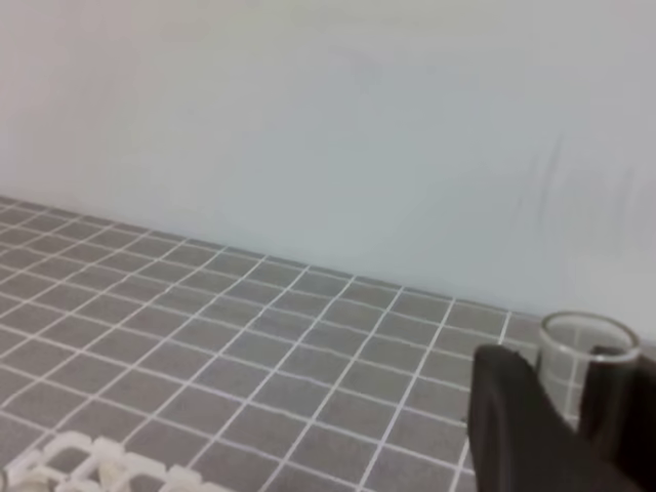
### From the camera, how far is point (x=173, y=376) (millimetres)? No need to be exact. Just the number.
452

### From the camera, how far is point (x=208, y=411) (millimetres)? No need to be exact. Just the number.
417

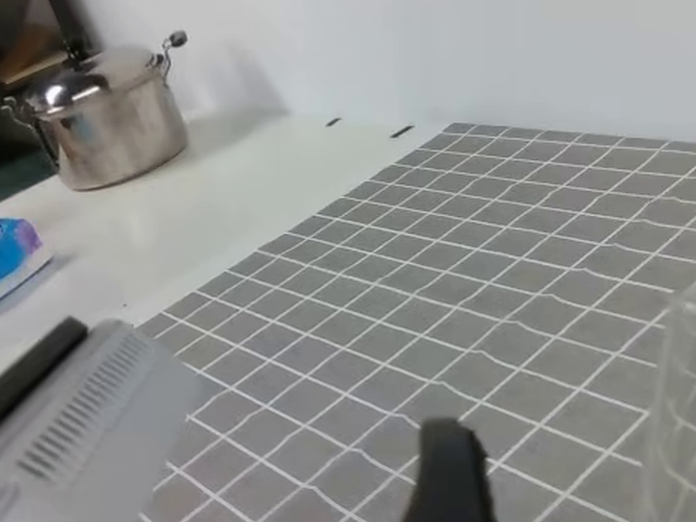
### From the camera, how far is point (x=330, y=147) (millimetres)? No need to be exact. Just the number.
1133

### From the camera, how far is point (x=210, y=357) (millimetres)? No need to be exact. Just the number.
736

